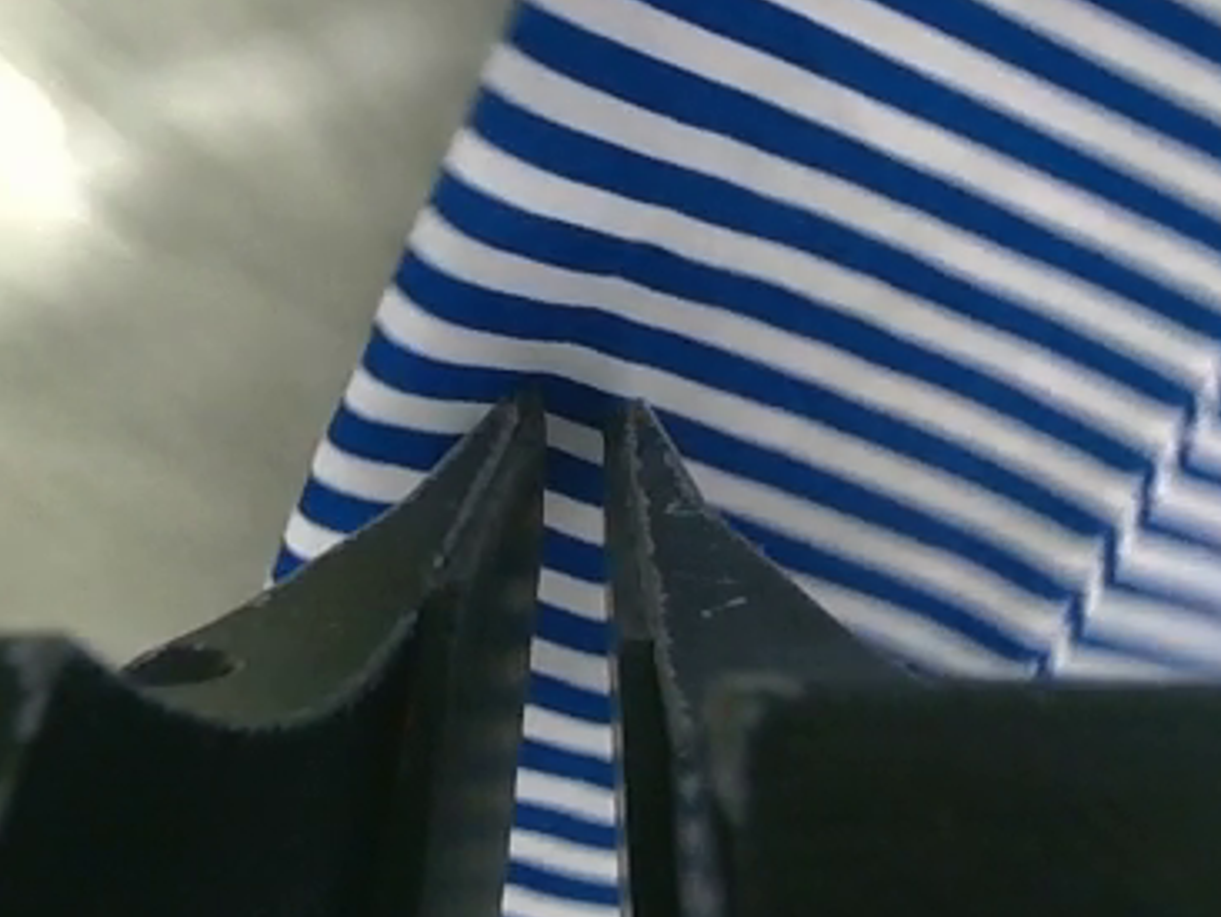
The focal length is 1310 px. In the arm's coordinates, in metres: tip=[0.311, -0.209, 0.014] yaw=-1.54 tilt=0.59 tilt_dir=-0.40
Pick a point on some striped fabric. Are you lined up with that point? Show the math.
Striped fabric: at (1085, 98)
Where the gripper would land: (564, 422)
Error right in the image ≈ 0.061 m
Error up in the image ≈ 0.035 m
Image right, in the arm's axes = (cos(yaw), sin(yaw)) = (cos(-1.54), sin(-1.54)) = (0.031, -1.000)
Image up, in the arm's axes = (-sin(yaw), cos(yaw)) = (1.000, 0.031)
Move = error right * image right + error up * image up = 0.061 * (0.031, -1.000) + 0.035 * (1.000, 0.031) = (0.037, -0.060) m
Goal = tip + move = (0.311, -0.209) + (0.037, -0.060) = (0.348, -0.269) m
Distance to move = sqrt(0.037^2 + (-0.060)^2) = 0.070 m
Lined up (within 0.02 m)? 0.070 >= 0.02, so no
